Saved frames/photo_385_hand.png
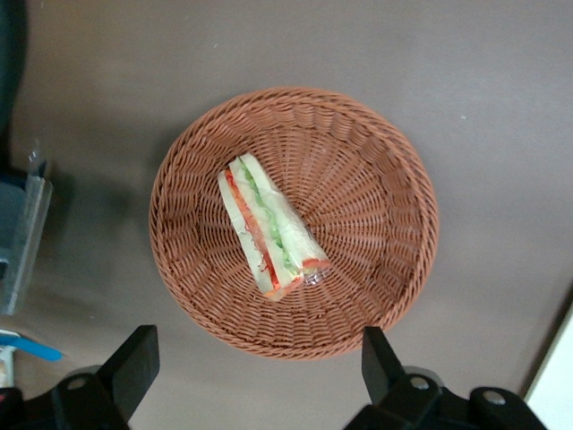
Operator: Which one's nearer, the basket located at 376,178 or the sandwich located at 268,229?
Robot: The closer one is the sandwich.
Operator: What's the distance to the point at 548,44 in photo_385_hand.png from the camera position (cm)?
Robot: Looks like 33.4 centimeters.
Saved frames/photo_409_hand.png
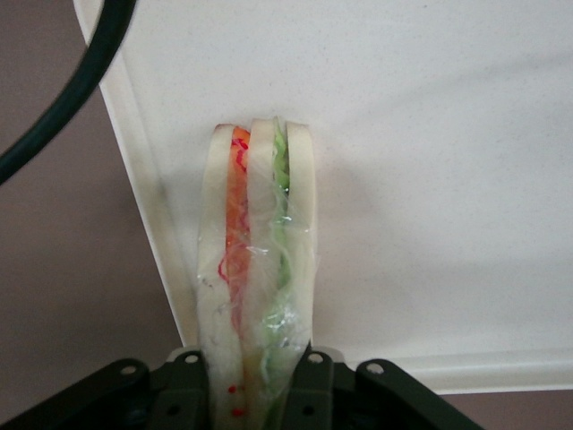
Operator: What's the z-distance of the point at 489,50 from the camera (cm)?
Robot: About 15.5 centimeters from the camera.
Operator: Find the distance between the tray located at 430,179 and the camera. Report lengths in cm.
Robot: Depth: 17.7 centimeters.
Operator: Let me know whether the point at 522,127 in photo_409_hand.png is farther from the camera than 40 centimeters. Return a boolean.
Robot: false
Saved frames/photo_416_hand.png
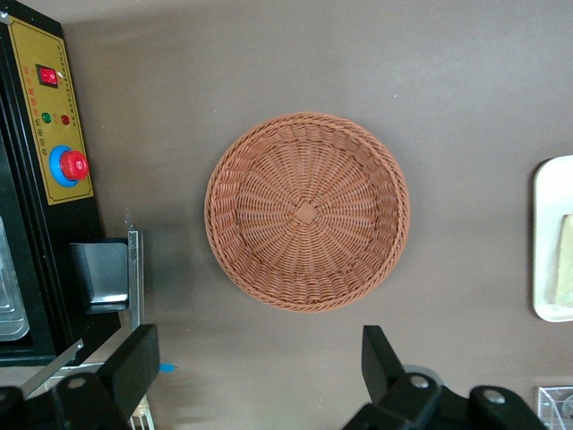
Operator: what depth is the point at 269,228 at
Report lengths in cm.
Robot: 54.6 centimeters, roughly.
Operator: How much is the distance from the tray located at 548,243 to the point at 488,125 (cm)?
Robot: About 20.5 centimeters apart.
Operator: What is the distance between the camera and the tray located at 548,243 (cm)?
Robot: Its depth is about 52.8 centimeters.
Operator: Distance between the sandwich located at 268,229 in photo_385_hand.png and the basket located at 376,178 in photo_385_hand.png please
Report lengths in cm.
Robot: That's roughly 14.0 centimeters.
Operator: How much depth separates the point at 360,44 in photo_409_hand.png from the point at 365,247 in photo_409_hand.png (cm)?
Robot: The point at 365,247 in photo_409_hand.png is farther by 3.1 centimeters.
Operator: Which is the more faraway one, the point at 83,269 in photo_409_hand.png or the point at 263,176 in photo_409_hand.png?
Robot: The farther one is the point at 83,269 in photo_409_hand.png.
